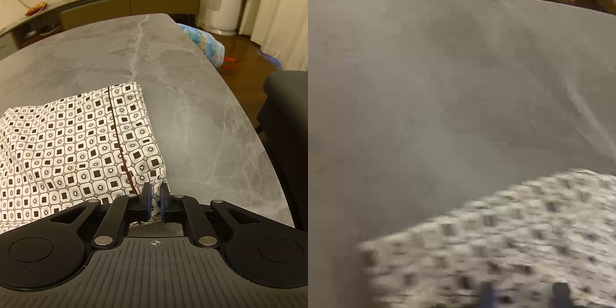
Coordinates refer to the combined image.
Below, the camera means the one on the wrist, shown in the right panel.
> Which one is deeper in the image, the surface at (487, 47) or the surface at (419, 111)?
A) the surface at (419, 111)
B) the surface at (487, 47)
B
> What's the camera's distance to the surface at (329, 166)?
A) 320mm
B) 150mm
B
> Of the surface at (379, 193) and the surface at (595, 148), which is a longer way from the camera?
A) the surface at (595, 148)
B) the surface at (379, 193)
A
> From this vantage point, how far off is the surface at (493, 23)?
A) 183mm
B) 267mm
B
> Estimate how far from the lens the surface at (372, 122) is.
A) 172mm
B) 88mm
A
